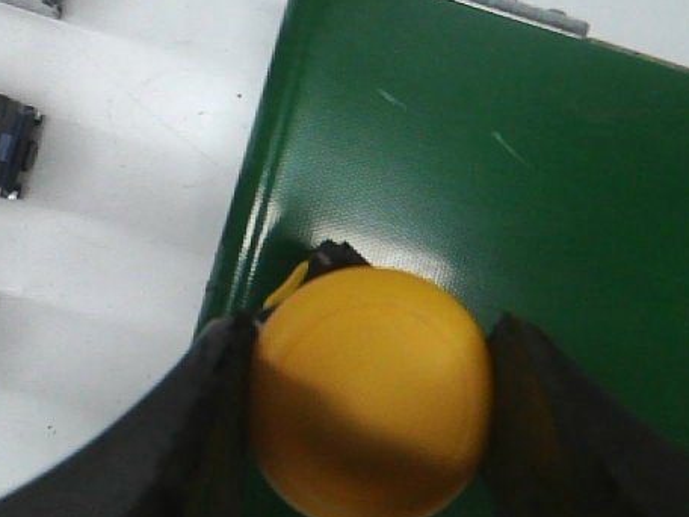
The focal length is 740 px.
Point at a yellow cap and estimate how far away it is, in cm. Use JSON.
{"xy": [372, 402], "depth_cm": 11.4}
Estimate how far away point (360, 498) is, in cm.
11.4
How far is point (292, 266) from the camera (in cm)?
18.7
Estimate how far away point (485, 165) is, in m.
0.196
